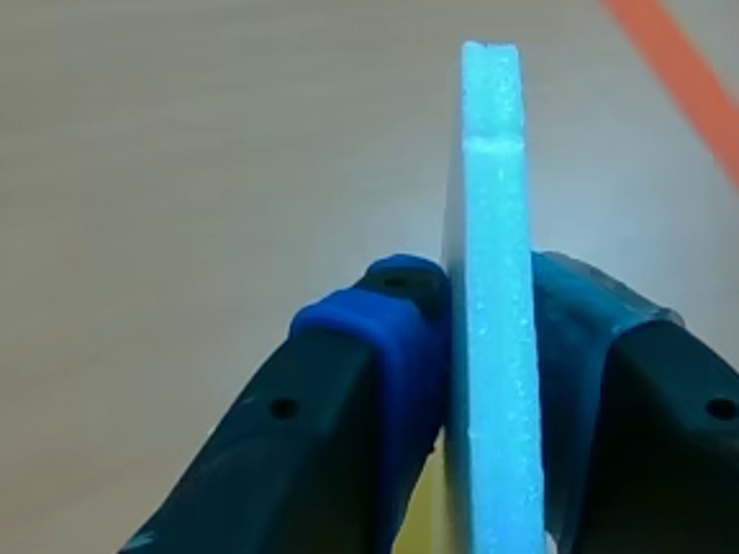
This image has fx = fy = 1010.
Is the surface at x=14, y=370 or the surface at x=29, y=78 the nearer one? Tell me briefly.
The surface at x=14, y=370 is nearer the lens.
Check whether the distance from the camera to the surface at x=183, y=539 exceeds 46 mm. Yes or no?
yes
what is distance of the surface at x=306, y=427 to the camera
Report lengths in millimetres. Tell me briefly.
Its depth is about 88 mm.
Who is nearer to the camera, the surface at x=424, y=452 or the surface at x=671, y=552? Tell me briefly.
The surface at x=671, y=552, by the look of it.
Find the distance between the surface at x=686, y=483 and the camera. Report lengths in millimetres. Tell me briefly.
Roughly 88 mm from the viewpoint.
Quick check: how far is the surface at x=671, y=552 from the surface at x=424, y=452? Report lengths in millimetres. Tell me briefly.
About 31 mm, straight-line.
